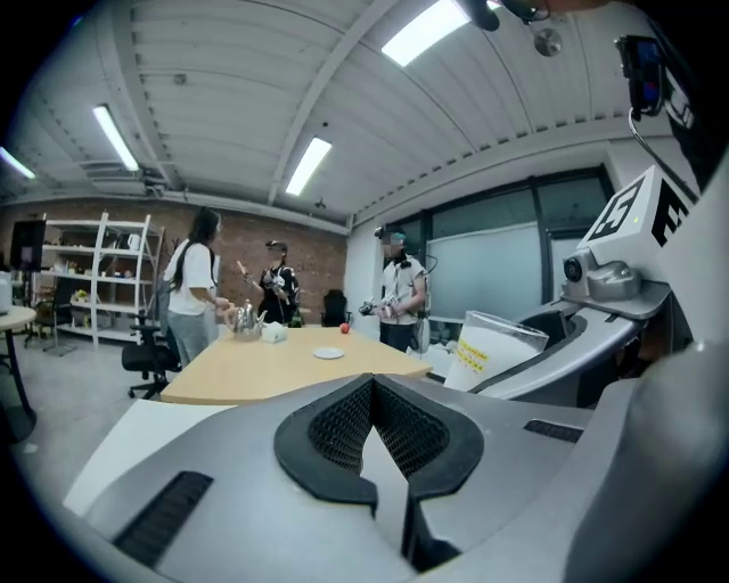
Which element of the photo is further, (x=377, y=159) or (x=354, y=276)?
(x=354, y=276)

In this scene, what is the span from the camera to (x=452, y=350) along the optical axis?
208.1 cm

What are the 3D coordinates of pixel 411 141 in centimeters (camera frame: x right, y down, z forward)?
(48.1, -172.1, 161.8)

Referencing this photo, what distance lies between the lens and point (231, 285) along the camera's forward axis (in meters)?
2.664

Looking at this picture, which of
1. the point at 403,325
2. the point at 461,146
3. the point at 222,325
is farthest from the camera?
the point at 222,325

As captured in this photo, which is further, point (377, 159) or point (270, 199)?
point (270, 199)

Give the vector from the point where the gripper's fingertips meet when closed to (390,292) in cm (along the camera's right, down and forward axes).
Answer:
(16.2, -2.9, 135.9)

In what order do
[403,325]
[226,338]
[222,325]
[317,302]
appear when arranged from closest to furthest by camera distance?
[226,338] < [403,325] < [222,325] < [317,302]

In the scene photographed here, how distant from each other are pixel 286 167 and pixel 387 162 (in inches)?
58.39

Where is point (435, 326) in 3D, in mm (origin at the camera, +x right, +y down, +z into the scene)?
(992, 565, 2501)

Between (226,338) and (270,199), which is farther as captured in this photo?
(270,199)

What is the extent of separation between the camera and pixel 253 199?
9.480 feet

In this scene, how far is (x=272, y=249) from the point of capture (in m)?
1.633

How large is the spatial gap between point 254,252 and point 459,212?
363.9 cm

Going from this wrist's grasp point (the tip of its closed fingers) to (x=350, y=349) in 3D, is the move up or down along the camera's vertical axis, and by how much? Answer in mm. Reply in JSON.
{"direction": "down", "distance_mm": 285}

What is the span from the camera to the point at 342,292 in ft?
13.030

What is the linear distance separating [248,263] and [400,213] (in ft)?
9.727

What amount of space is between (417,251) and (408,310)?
5.986 feet

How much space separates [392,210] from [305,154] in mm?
1719

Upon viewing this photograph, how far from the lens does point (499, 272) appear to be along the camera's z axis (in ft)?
5.934

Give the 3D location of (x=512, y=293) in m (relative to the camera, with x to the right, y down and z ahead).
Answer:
(1.647, 0.047, 1.680)

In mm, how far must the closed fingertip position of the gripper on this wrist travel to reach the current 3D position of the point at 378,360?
741

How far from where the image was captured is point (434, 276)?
8.376 ft

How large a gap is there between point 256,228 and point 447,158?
11.201 feet

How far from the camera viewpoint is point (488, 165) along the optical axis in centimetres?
150.0

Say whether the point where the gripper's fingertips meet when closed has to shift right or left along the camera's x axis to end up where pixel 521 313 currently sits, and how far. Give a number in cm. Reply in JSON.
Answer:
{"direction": "right", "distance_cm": 169.8}

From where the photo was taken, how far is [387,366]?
0.726m
